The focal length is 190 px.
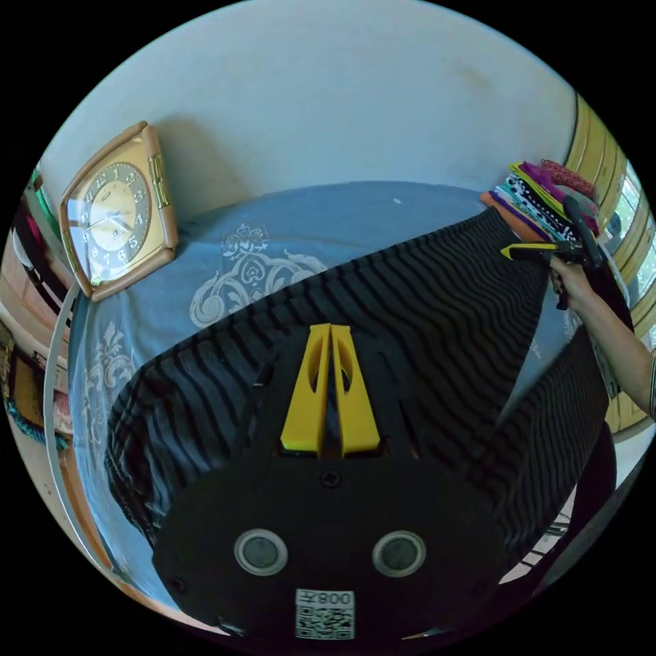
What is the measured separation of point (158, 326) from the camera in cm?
29.2

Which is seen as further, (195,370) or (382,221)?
(382,221)

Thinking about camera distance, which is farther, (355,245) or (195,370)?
(355,245)

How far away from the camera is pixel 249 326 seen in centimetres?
26.3

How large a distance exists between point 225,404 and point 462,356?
35.1 cm

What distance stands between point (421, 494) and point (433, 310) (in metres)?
0.293

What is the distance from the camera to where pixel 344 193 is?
47.1 centimetres

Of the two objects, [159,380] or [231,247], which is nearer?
[159,380]

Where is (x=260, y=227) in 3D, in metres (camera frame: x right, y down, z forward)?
(-0.168, -0.253, 0.404)

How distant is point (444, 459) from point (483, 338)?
0.213 metres

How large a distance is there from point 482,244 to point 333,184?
469mm

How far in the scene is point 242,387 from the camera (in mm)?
228

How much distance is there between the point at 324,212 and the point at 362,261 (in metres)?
0.216

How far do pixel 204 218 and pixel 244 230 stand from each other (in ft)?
0.617

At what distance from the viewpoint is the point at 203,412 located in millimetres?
207

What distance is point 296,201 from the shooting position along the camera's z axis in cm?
45.2

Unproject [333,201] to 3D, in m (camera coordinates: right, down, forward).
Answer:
(0.011, -0.355, 0.450)

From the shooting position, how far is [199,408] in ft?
0.681

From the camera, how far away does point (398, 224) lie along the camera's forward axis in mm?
413

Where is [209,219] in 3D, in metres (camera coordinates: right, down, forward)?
(-0.346, -0.326, 0.431)

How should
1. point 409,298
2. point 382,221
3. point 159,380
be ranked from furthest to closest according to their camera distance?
point 382,221
point 409,298
point 159,380

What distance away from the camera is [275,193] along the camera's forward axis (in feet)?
1.561

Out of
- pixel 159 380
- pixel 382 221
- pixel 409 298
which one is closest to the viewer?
pixel 159 380
